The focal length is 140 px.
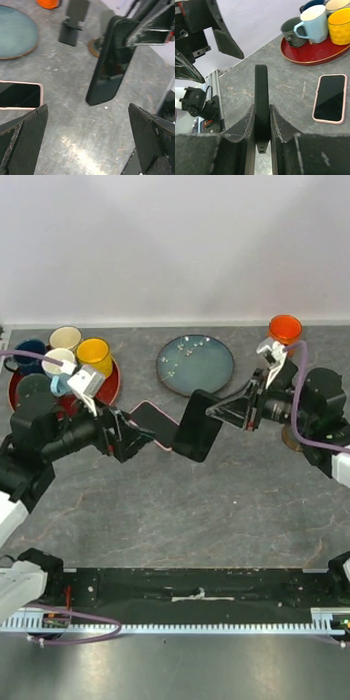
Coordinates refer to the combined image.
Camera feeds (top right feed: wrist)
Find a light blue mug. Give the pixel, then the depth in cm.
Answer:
(313, 22), 46.0 cm

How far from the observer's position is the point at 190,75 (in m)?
0.225

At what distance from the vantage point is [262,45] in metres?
0.804

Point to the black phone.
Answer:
(261,94)

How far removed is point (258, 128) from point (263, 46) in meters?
0.660

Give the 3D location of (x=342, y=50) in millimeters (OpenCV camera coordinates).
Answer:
(249, -115, 435)

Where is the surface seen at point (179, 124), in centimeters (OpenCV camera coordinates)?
(-39.5, 17.6, 68.1)

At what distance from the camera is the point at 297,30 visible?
0.509 m

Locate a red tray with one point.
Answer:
(313,60)

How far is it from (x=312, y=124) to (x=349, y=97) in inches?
4.66

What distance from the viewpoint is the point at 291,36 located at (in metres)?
0.523

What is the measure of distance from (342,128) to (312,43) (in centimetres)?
34.7

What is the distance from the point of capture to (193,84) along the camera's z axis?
0.827 meters

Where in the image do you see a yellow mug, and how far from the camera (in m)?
[344, 23], 0.409 m

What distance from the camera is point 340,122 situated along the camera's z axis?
1.112 ft

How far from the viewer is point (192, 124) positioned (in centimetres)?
63.3

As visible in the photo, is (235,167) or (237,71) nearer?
(235,167)

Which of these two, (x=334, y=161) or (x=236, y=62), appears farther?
(x=236, y=62)

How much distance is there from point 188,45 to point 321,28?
422 mm

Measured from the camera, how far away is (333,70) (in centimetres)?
44.2
